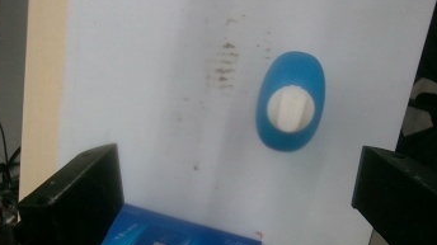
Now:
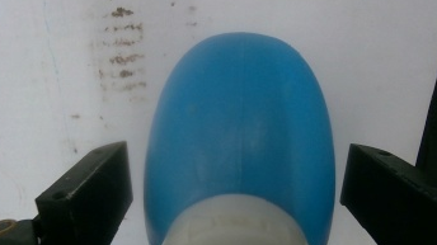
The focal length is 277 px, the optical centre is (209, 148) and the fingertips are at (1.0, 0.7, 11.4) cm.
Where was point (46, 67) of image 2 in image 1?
[176, 69]
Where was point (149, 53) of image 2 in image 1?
[238, 70]
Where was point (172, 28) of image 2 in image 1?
[254, 58]
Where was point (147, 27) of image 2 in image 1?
[241, 55]
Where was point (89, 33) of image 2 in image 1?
[207, 54]
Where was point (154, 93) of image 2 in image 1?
[236, 92]
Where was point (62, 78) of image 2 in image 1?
[184, 76]
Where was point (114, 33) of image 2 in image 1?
[221, 56]
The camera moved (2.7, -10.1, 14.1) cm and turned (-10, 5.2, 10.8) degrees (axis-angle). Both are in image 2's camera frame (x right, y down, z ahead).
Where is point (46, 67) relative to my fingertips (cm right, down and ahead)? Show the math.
Same point in image 1: (176, 69)
Lens distortion: small
Corrected for the turn = (176, 69) rotated by (10, -5.2, -10.8) degrees = (127, 23)
Parallax in x = 127 - 46 = 81 px
Pixels from centre = 127 - 209 = -82 px
Depth = (focal length * move right - pixels from centre * move ahead) / parallax = (277 * 2.7 - (-82) * 14.1) / 81 = (747.9 - (-1156.2)) / 81 = 1904.1 / 81 = 23.5 cm
Right of the camera ~ -14.0 cm
Down from the camera ~ -7.0 cm
Offset = (right, down, depth) - fingertips = (-14.0, -7.0, 23.5) - (1.0, 0.7, 11.4) = (-15.0, -7.7, 12.1) cm
Would the fingertips close on that exact spot? no
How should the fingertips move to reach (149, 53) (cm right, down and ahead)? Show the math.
Same point in image 1: (238, 70)
Lens distortion: small
Corrected for the turn = (238, 70) rotated by (10, -5.2, -10.8) degrees = (193, 13)
Parallax in x = 193 - 149 = 44 px
Pixels from centre = 193 - 209 = -16 px
Depth = (focal length * move right - pixels from centre * move ahead) / parallax = (277 * 2.7 - (-16) * 14.1) / 44 = (747.9 - (-225.6)) / 44 = 973.5 / 44 = 22.1 cm
Right of the camera = (x - centre x) * depth / focal length = (149 - 209) * 22.1 / 277 = -4.8 cm
Down from the camera = (y - centre y) * depth / focal length = (53 - 148) * 22.1 / 277 = -7.6 cm
Offset = (right, down, depth) - fingertips = (-4.8, -7.6, 22.1) - (1.0, 0.7, 11.4) = (-5.8, -8.3, 10.7) cm
Would the fingertips close on that exact spot? no
